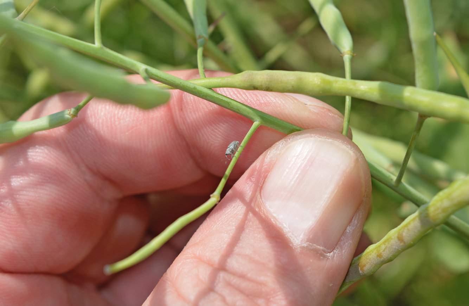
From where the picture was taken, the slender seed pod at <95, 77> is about 10 cm away.
